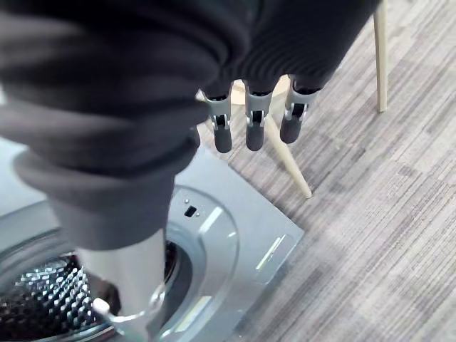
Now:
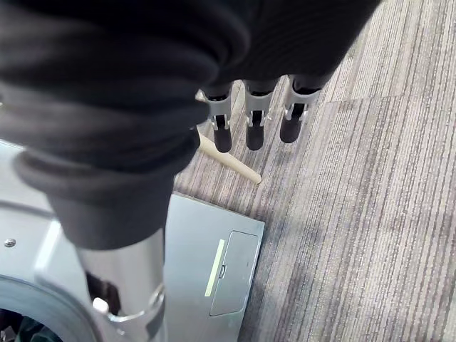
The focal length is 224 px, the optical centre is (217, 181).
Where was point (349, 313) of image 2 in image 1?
[344, 315]
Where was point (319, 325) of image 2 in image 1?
[319, 313]
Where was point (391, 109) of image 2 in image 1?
[439, 192]
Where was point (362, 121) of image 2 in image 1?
[413, 190]
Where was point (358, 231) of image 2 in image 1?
[373, 266]
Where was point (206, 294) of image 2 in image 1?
[257, 268]
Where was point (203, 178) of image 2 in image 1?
[258, 170]
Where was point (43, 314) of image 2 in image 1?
[196, 252]
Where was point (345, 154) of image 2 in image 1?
[389, 209]
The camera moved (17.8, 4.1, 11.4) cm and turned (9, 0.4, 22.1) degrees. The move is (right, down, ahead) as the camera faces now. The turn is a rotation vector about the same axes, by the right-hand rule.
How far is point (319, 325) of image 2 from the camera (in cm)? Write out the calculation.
Match in image 1: (319, 313)
Lens distortion: small
Corrected for the turn = (319, 313) rotated by (-9, -0.4, -22.1) degrees = (380, 309)
Parallax in x = 380 - 319 = 61 px
Pixels from centre = 380 - 217 = 163 px
Depth = (focal length * move right - pixels from centre * move ahead) / parallax = (224 * 17.8 - 163 * 11.4) / 61 = (3987.2 - 1858.2) / 61 = 2129 / 61 = 34.9 cm
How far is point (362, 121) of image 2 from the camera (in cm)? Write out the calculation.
Match in image 1: (413, 190)
Lens distortion: small
Corrected for the turn = (413, 190) rotated by (-9, -0.4, -22.1) degrees = (405, 151)
Parallax in x = 405 - 362 = 43 px
Pixels from centre = 405 - 217 = 188 px
Depth = (focal length * move right - pixels from centre * move ahead) / parallax = (224 * 17.8 - 188 * 11.4) / 43 = (3987.2 - 2143.2) / 43 = 1844 / 43 = 42.9 cm
